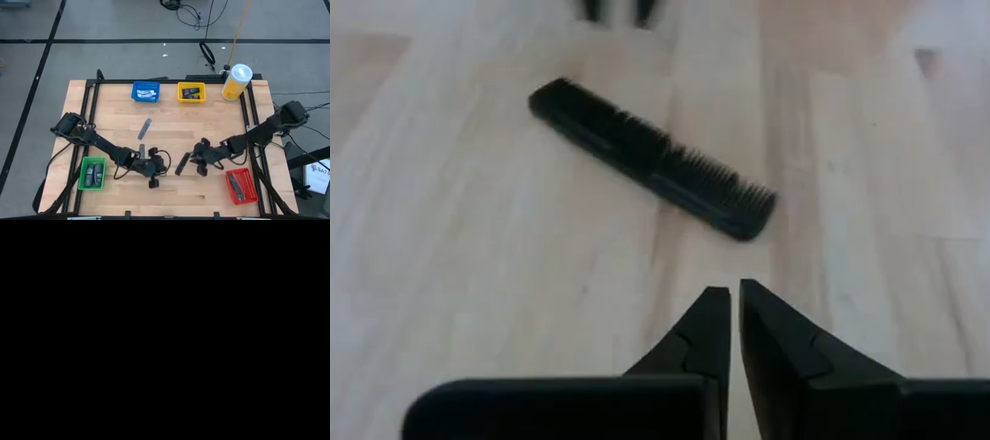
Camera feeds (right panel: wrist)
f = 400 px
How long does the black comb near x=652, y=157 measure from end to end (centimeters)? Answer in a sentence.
In real life, the black comb near x=652, y=157 is about 12.3 centimetres long.
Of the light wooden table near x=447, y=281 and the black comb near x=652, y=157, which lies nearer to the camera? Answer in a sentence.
Out of the light wooden table near x=447, y=281 and the black comb near x=652, y=157, closest to the camera is the light wooden table.
